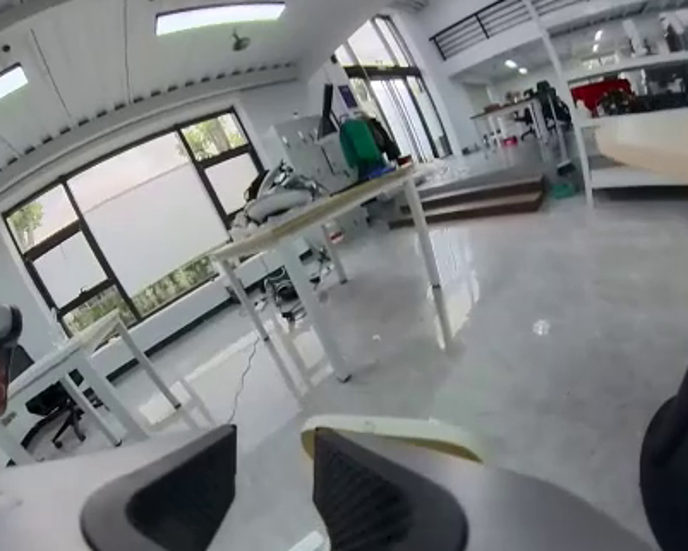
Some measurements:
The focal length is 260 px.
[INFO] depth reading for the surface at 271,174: 1.44 m
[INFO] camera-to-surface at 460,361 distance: 1.02 m
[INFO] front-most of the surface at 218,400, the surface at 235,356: The surface at 218,400
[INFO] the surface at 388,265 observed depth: 2.27 m
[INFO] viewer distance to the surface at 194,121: 2.99 m
